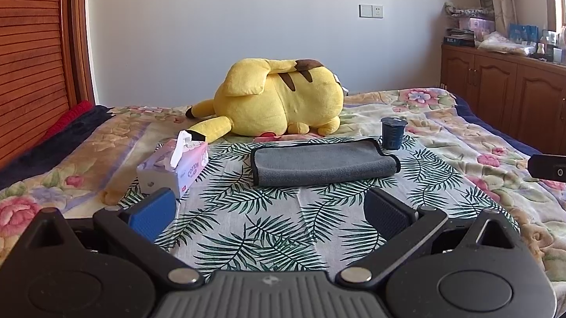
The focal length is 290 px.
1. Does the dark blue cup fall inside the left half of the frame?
no
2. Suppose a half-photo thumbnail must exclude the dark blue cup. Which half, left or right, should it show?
left
